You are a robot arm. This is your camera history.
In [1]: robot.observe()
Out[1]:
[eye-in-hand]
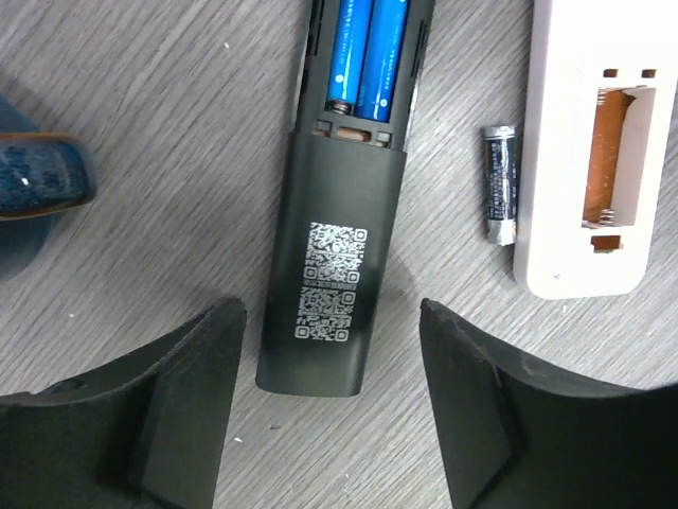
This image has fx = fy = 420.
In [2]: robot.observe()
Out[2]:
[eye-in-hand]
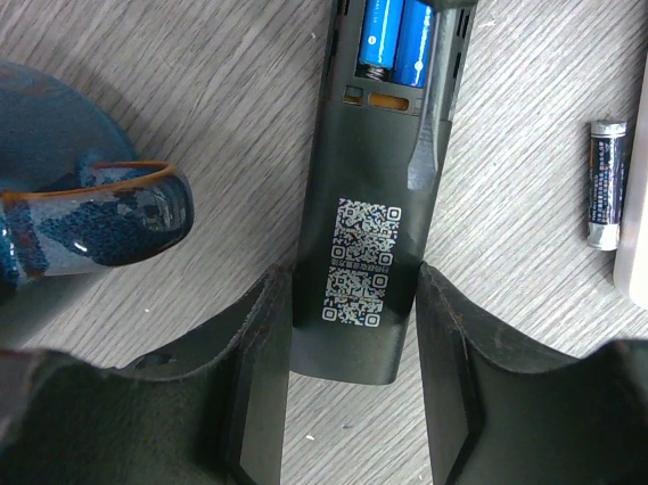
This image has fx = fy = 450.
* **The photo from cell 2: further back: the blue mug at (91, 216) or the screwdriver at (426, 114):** The screwdriver.
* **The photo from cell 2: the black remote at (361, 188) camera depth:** 13.1cm.
